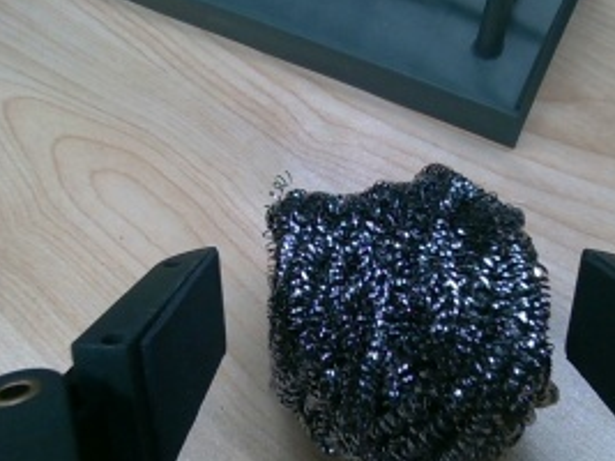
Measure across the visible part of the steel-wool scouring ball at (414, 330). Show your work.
Real size ≈ 5.0 cm
Edge pixels: (269, 342), (547, 320)
Size in the image = √((547 - 269)² + (342 - 320)²) = 279 px
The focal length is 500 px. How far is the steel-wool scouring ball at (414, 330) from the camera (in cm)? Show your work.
Distance from the camera = focal length × real size / size in the image = 500 × 5.0 / 279 = 9.0 cm
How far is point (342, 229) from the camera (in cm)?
9.4
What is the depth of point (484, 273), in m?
0.087
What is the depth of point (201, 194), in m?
0.156
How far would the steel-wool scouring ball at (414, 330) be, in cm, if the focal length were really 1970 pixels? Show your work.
Distance from the camera = focal length × real size / size in the image = 1970 × 5.0 / 279 = 35.3 cm
